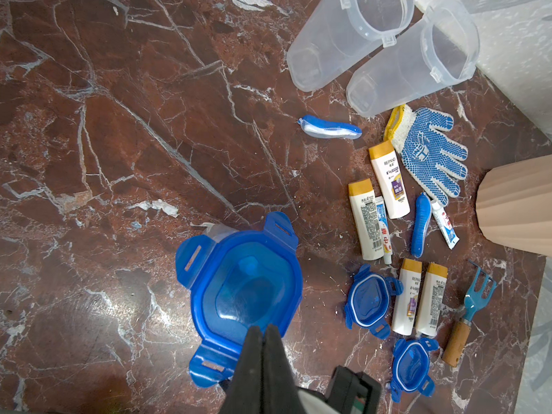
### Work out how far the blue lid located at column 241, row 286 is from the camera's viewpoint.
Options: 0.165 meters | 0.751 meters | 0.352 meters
0.165 meters

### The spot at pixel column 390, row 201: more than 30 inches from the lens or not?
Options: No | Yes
No

